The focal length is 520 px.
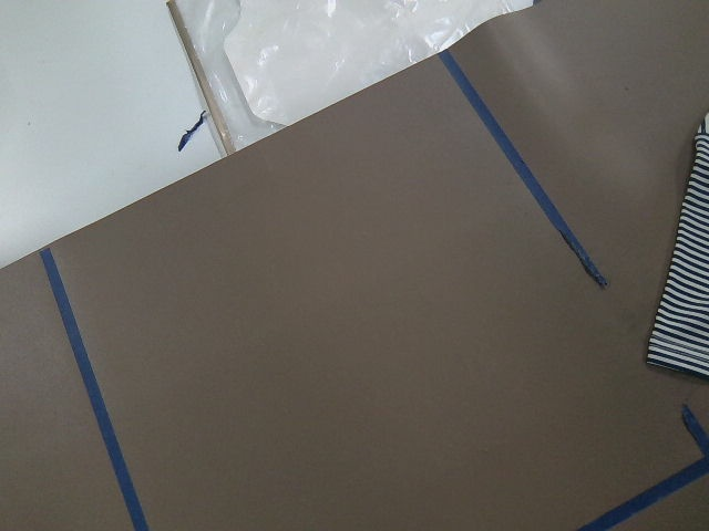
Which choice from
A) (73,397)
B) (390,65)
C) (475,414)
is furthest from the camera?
(390,65)

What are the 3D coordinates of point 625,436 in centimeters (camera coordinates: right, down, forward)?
(20.1, 12.5, 38.3)

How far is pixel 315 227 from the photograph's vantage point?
0.445 m

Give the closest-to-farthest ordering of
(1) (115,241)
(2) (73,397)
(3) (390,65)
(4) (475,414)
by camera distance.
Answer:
(4) (475,414) → (2) (73,397) → (1) (115,241) → (3) (390,65)

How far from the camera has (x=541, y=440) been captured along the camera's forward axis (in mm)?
386

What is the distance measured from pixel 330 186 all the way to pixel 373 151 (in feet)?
0.166

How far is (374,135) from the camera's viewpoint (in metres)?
0.463

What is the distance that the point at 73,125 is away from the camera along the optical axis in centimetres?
59.6

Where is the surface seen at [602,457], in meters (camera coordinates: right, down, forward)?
(0.183, 0.140, 0.380)

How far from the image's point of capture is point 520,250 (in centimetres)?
42.6

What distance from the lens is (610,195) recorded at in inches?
16.99

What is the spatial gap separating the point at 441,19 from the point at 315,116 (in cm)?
24.7

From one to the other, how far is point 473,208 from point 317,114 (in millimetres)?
167

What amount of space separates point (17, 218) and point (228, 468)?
15.11 inches

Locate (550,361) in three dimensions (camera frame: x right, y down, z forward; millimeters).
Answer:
(152, 72, 401)

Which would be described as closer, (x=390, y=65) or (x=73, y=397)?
(x=73, y=397)

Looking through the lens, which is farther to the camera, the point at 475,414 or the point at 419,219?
the point at 419,219

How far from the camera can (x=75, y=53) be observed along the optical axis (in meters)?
0.624

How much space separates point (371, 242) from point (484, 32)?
0.756ft

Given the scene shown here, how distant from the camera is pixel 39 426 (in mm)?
417

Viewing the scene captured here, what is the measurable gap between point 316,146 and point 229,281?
14.3cm

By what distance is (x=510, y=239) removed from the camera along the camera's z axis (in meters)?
0.428

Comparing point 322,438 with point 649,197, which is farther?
point 649,197
